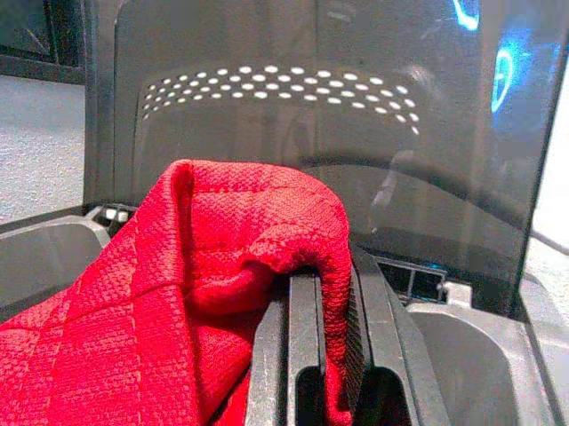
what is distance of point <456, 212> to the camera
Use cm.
25.8 centimetres.
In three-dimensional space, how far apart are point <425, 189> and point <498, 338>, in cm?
11.3 centimetres.
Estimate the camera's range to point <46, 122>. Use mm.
492 millimetres.
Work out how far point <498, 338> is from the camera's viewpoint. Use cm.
19.2 centimetres.
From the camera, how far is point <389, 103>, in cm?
26.7 centimetres.
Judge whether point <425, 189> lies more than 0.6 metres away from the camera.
No.
